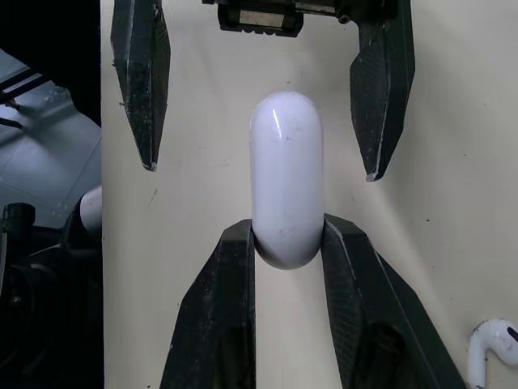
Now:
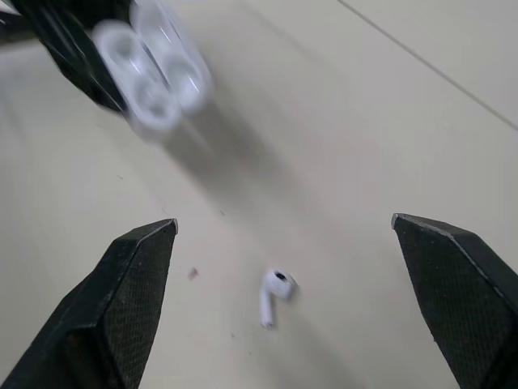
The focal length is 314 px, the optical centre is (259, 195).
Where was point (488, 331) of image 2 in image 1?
on the gripper
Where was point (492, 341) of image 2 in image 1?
on the gripper
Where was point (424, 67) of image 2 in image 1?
out of view
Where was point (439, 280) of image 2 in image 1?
on the gripper
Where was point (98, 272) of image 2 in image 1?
on the gripper
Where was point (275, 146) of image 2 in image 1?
out of view
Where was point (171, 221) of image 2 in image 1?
on the gripper
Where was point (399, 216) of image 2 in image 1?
on the gripper
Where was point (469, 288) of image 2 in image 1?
on the gripper
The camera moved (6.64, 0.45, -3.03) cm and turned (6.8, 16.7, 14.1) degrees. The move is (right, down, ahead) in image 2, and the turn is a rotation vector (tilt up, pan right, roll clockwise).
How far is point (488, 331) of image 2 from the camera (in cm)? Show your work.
In image 1: it moves with the camera, so can't triangulate
Depth ≈ 6.1 cm
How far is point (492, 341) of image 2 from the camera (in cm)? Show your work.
In image 1: it moves with the camera, so can't triangulate
Depth ≈ 6.0 cm
